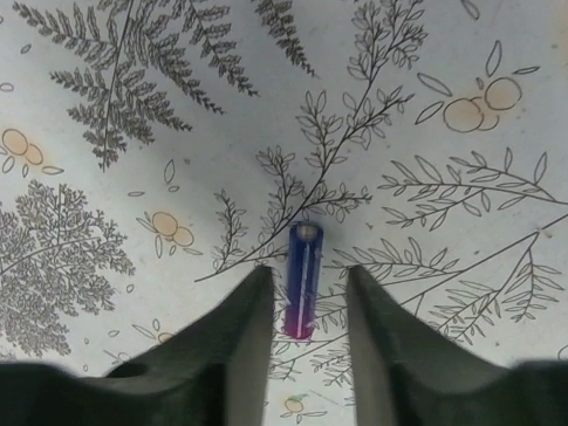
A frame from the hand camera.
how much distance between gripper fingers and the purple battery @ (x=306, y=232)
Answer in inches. The fingertips are 0.6 in from the purple battery @ (x=306, y=232).
